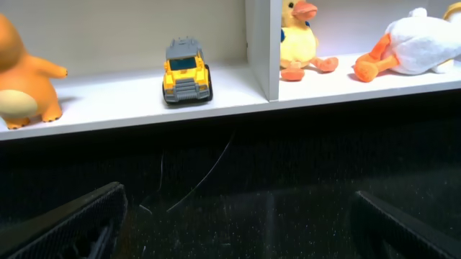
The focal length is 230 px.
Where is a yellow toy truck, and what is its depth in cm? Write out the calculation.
Pixel: (186, 72)
Edges: (164, 72), (208, 69)
Apparent span = √((208 - 164)² + (72 - 69)²) = 44 px
Physical span ≈ 5.5 cm
Depth = focal length × physical span / apparent span = 230 × 5.5 / 44 = 28.8 cm
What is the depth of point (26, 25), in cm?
40.4
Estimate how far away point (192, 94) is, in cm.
28.7
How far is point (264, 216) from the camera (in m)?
0.264
